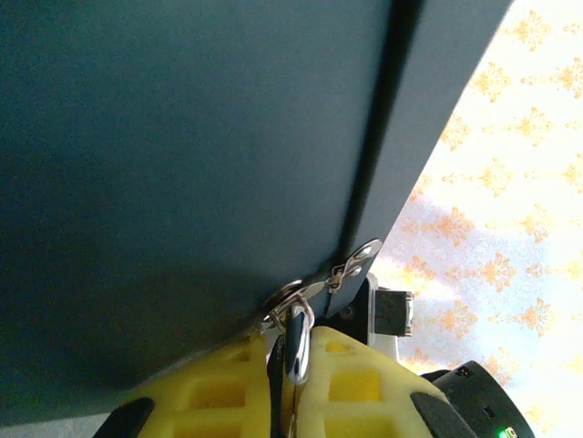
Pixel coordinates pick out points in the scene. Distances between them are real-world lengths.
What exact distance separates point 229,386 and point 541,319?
0.615 meters

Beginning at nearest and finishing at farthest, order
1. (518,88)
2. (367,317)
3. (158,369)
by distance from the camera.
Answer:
1. (158,369)
2. (367,317)
3. (518,88)

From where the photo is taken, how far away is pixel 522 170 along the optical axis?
52.9 centimetres

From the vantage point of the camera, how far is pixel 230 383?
69 mm

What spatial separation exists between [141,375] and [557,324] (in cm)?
63.9

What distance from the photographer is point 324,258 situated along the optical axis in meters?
0.093

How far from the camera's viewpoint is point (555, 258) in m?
0.528

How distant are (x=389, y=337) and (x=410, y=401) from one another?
0.428 feet

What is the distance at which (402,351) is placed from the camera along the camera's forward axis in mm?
538

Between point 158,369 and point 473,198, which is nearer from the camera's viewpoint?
point 158,369

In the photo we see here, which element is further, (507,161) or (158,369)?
(507,161)

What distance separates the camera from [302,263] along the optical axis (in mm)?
86

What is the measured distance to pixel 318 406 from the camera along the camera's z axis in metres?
0.060

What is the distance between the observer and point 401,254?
53.8 cm

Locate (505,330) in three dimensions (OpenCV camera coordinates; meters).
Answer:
(0.327, 0.166, 0.532)

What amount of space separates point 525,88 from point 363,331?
0.532 m

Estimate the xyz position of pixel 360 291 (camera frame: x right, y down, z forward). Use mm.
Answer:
(38, 37, 184)

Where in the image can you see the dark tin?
(182, 164)
